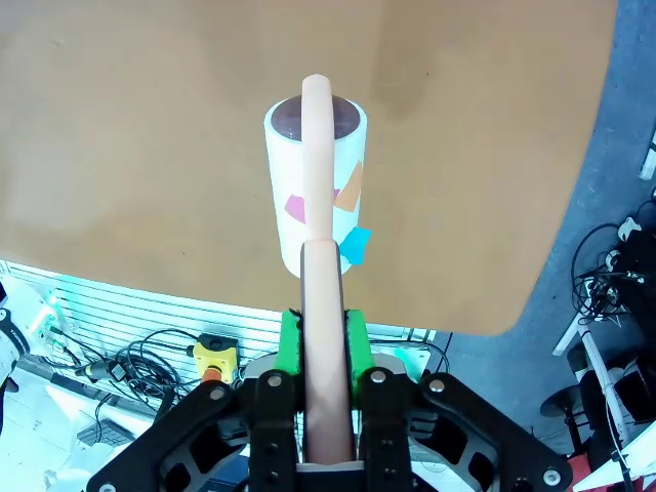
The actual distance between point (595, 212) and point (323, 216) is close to 61 inches.
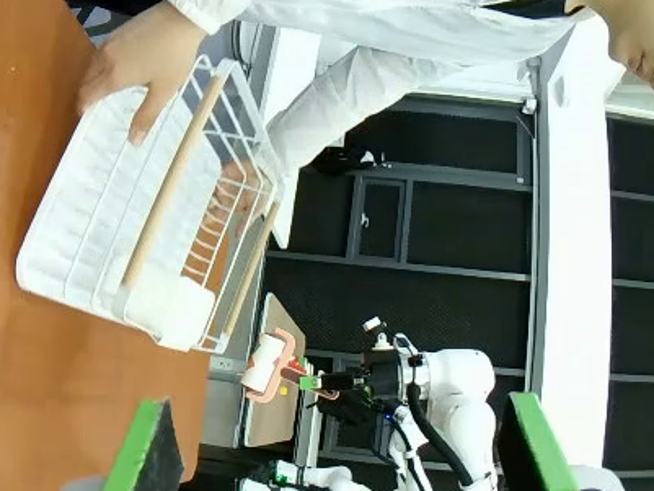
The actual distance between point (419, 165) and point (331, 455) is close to 71 inches.
